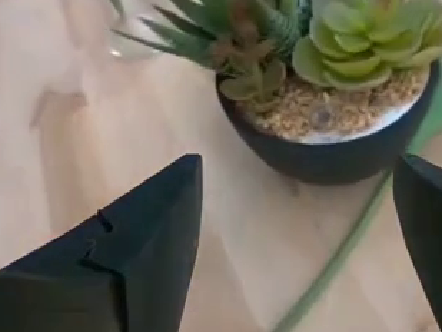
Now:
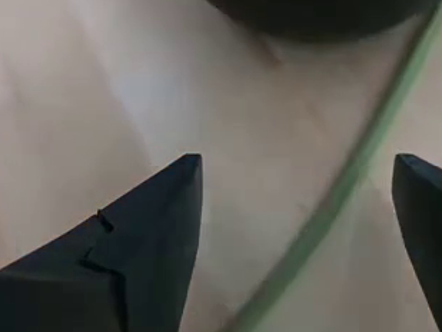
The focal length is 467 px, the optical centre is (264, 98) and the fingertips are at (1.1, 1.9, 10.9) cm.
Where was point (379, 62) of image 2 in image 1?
[358, 199]
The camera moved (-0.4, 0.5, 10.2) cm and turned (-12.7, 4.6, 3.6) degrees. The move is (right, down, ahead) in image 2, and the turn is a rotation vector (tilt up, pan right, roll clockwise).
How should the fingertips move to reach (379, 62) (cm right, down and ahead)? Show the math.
In image 1: (358, 199)
Lens distortion: small
With the camera's turn undone = (358, 199) rotated by (12.7, -4.6, -3.6) degrees = (321, 89)
Parallax in x = 321 − 379 = -58 px
Pixels from centre = 321 − 264 = 57 px
Depth = (focal length × move right − pixels from centre × move ahead) ÷ parallax = (467 × (-0.4) − 57 × 10.2) ÷ (-58) = (-186.8 − 581.4) ÷ (-58) = -768.2 ÷ (-58) = 13.2 cm
Right of the camera = (x − centre x) × depth ÷ focal length = (379 − 264) × 13.2 ÷ 467 = 3.3 cm
Down from the camera = (y − centre y) × depth ÷ focal length = (62 − 98) × 13.2 ÷ 467 = -1.0 cm
From the fingertips = (right, down, depth) − fingertips = (3.3, -1.0, 13.2) − (1.1, 1.9, 10.9) = (2.2, -2.9, 2.3) cm
Between the fingers? no
